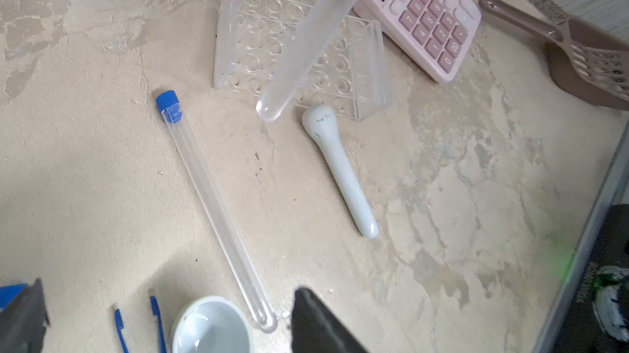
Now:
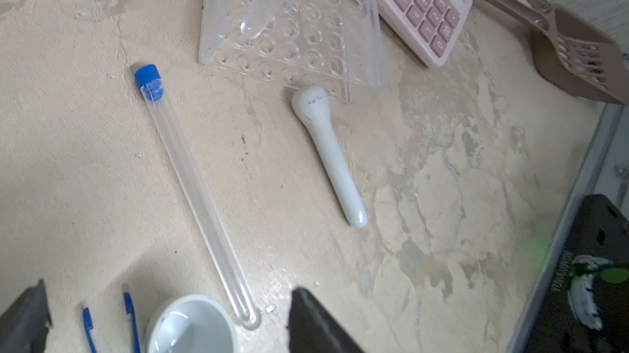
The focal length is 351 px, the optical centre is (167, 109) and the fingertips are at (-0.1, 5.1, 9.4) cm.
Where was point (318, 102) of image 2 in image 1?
[326, 119]
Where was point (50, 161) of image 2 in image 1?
[83, 179]
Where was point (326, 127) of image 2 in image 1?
[335, 143]
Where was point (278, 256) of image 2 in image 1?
[293, 265]
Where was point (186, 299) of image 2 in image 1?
[205, 301]
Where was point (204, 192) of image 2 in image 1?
[221, 205]
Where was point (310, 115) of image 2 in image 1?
[319, 132]
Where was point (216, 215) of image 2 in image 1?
[233, 226]
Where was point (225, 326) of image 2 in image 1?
[242, 328]
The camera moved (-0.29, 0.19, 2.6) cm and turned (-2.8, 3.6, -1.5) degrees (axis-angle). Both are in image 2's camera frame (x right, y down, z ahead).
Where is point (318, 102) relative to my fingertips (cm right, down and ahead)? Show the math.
Match in image 1: (326, 119)
Lens distortion: small
With the camera's turn undone = (326, 119) rotated by (2.8, -3.6, 1.5) degrees = (300, 106)
Disparity in x = 300 - 318 = -18 px
Pixels from centre = 300 - 167 = 133 px
Depth = (focal length * move right - pixels from centre * move ahead) / disparity = (351 * (-0.29) - 133 * 2.6) / (-18) = (-101.79 - 345.8) / (-18) = -447.59 / (-18) = 24.9 cm
Right of the camera = (x - centre x) * depth / focal length = (318 - 167) * 24.9 / 351 = 10.7 cm
Down from the camera = (y - centre y) * depth / focal length = (102 - 109) * 24.9 / 351 = -0.5 cm
From the fingertips = (right, down, depth) - fingertips = (10.7, -0.5, 24.9) - (-0.1, 5.1, 9.4) = (10.8, -5.6, 15.5) cm
Between the fingers? no
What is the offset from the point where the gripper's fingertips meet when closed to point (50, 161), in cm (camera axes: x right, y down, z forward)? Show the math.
Match in image 1: (83, 179)
Lens distortion: small
With the camera's turn undone = (83, 179) rotated by (2.8, -3.6, 1.5) degrees = (59, 160)
Disparity in x = 59 - 50 = 9 px, too small to triangulate
Depth ≈ 20.7 cm
Right of the camera ≈ -6.9 cm
Down from the camera ≈ 2.9 cm
From the fingertips = (right, down, depth) - fingertips = (-6.9, 2.9, 20.7) - (-0.1, 5.1, 9.4) = (-6.8, -2.2, 11.3) cm
Between the fingers? no
